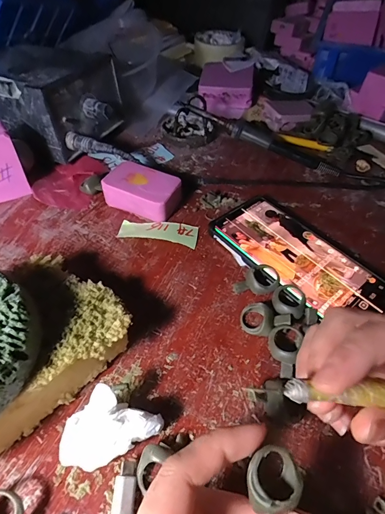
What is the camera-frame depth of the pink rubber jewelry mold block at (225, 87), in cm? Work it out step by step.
Edge pixels: (222, 63), (222, 116)
Physical size across the view ≈ 8.0 cm
Apparent size = 116 - 63 = 53 px
Focal length ≈ 320 px
Distance = focal length × physical size / apparent size = 320 × 8.0 / 53 = 48.3 cm
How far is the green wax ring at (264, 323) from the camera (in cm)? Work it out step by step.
Edge pixels: (239, 318), (273, 318)
Physical size across the view ≈ 2.6 cm
Apparent size = 273 - 239 = 34 px
Distance = focal length × physical size / apparent size = 320 × 2.6 / 34 = 24.5 cm
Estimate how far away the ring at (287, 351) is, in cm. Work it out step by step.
Edge pixels: (293, 327), (280, 377)
Physical size across the view ≈ 3.7 cm
Apparent size = √((293 - 280)² + (377 - 327)²) = 52 px
Distance = focal length × physical size / apparent size = 320 × 3.7 / 52 = 22.8 cm
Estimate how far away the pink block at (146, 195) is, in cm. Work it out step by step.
Edge pixels: (102, 179), (178, 204)
Physical size across the view ≈ 8.2 cm
Apparent size = √((178 - 102)² + (204 - 179)²) = 80 px
Distance = focal length × physical size / apparent size = 320 × 8.2 / 80 = 32.8 cm
